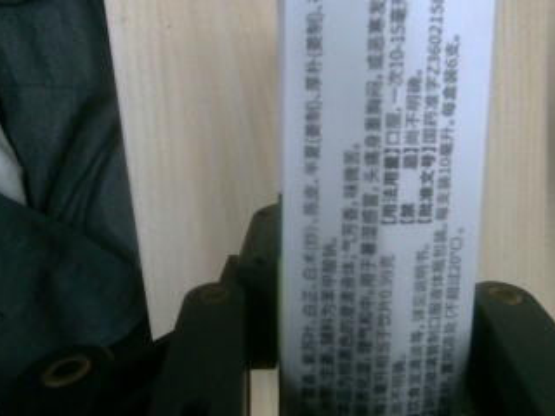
Query: At which pixel can you see a carton, and how far away, in inches?
Result: (380, 200), 2.3 inches
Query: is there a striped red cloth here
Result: No
